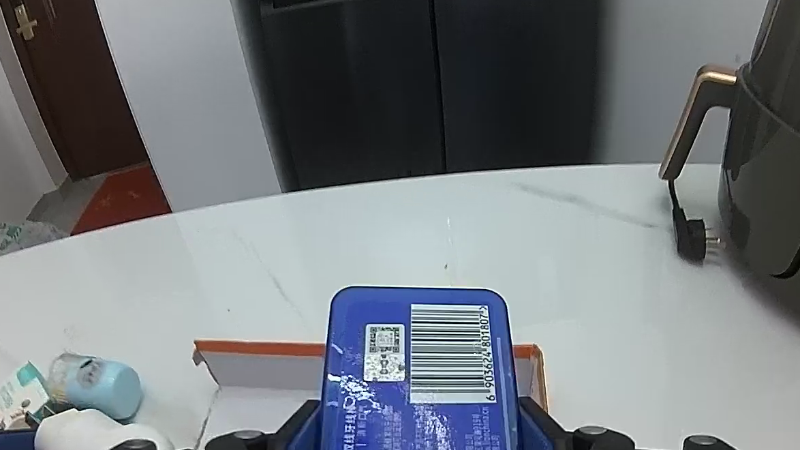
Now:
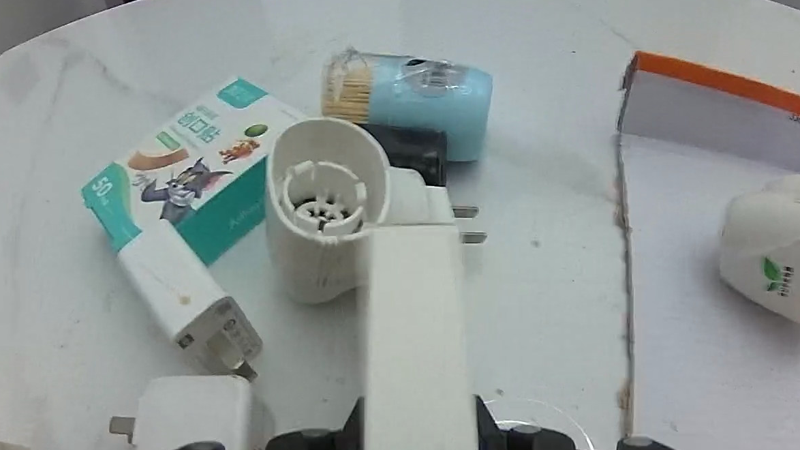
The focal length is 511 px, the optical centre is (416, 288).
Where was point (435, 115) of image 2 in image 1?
[88, 399]
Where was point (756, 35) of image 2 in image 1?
[427, 233]
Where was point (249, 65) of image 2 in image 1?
[52, 335]
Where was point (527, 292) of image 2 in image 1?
out of view
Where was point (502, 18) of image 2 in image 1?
[198, 282]
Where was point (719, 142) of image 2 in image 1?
[283, 383]
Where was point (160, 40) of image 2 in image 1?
[16, 302]
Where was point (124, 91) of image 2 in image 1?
out of view
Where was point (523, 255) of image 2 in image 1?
out of view
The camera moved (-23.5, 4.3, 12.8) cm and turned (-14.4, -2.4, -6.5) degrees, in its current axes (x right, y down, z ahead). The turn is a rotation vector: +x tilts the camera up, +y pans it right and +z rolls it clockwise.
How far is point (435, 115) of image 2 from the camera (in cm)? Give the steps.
Same point in image 1: (88, 399)
Lens distortion: too large to triangulate
Estimated depth ~ 19.8 cm
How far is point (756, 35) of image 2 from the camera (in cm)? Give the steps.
Same point in image 1: (427, 233)
Lens distortion: too large to triangulate
Estimated depth ~ 30.6 cm
